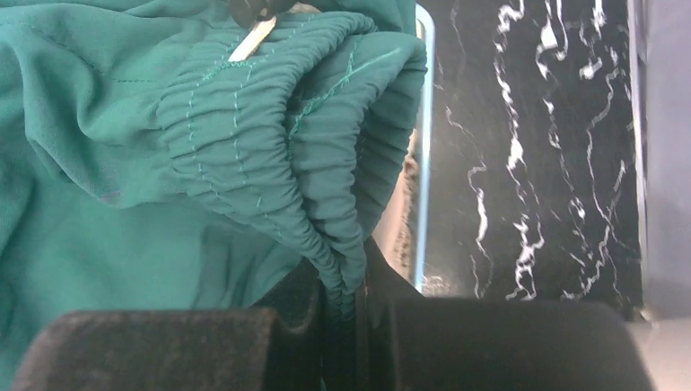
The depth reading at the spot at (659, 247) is 361 mm.
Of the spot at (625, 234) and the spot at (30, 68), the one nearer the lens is the spot at (30, 68).
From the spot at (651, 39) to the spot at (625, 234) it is 189 mm.
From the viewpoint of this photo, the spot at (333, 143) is 93 mm away.
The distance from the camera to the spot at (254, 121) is 93 mm.
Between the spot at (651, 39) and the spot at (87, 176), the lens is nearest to the spot at (87, 176).
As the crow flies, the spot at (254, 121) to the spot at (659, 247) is 422 mm.
